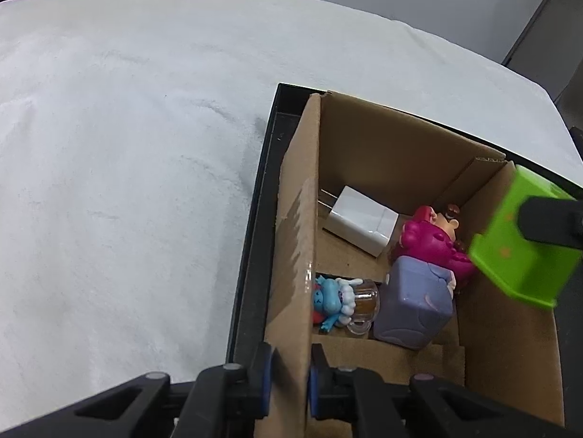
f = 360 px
Q1. Out of the purple cube and the white charger, which is closer in? Reply in plain English.
A1. The purple cube is nearer.

Q2. Let me know the depth of the open cardboard box. Reply in plain English.
A2. It's roughly 24 centimetres from the lens.

Q3. How wide do my fingers need to spread to hold the white charger? Reply in plain English.
A3. 5 centimetres

Q4. In this picture, how far from the camera is the white bed cover? Reply in plain English.
A4. Estimated at 25 centimetres.

